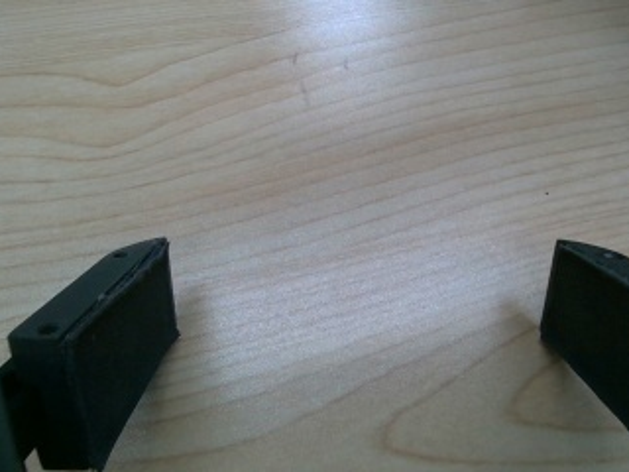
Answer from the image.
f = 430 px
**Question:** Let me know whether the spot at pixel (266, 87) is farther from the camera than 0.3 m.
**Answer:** no

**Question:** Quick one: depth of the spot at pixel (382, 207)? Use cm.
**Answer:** 11.5 cm

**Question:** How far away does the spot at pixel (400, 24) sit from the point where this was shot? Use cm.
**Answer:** 14.9 cm

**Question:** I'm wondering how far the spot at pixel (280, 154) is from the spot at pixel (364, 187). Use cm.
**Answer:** 2.6 cm

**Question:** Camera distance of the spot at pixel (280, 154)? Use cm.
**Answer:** 12.3 cm

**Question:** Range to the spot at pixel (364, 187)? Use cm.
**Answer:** 11.8 cm

